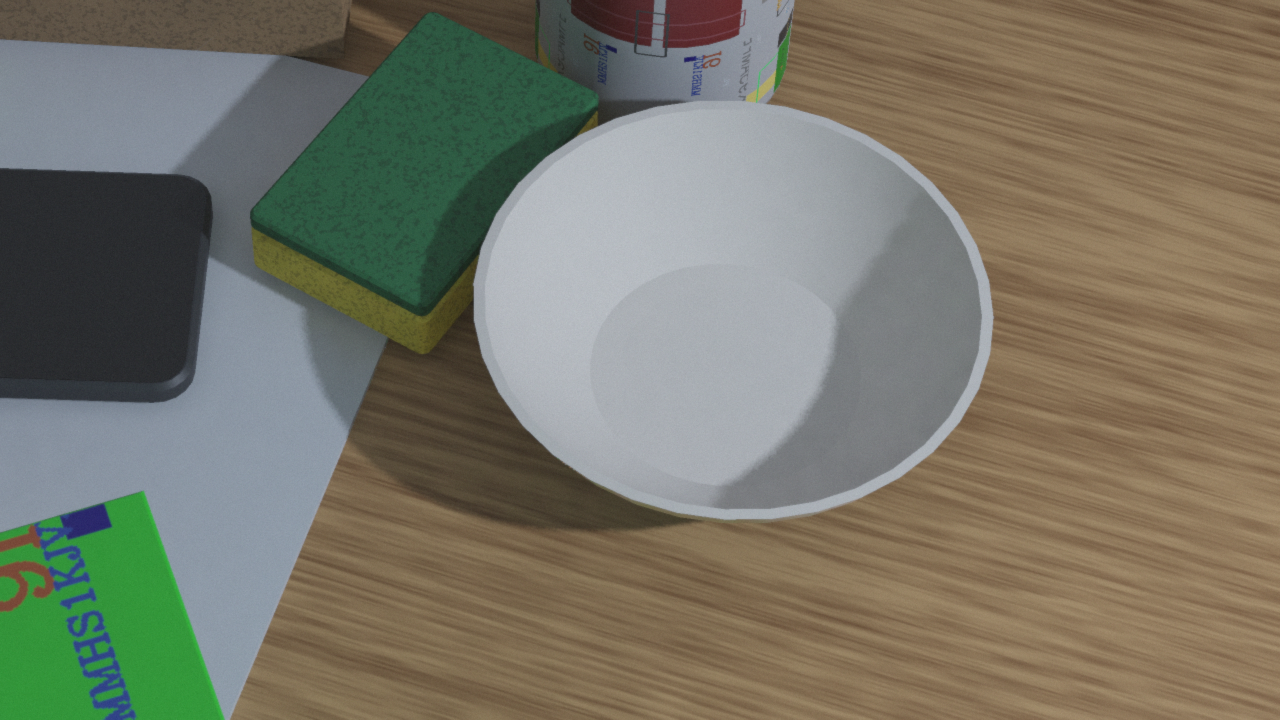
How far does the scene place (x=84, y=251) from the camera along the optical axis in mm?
872

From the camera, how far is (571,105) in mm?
889

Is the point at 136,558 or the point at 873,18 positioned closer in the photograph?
the point at 136,558

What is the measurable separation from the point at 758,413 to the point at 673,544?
0.151ft

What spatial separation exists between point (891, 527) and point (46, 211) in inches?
9.77

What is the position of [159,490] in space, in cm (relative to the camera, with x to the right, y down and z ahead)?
(-12.6, 3.4, 83.8)

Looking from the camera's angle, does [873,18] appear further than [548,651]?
Yes

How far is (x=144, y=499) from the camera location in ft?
2.05

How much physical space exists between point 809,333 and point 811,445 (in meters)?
0.04

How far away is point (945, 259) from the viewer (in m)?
0.86

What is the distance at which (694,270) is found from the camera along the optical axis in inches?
34.83

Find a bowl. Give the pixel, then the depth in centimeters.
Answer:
[733,311], 87.7 centimeters

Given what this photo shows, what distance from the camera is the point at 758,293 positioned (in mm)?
881

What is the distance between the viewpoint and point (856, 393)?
2.831 ft

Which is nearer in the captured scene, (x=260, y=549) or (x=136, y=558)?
(x=136, y=558)

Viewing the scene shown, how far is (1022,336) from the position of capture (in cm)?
88.1

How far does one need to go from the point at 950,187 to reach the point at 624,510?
14.6 cm

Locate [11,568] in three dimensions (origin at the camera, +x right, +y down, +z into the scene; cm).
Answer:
(-12.1, 4.0, 61.4)
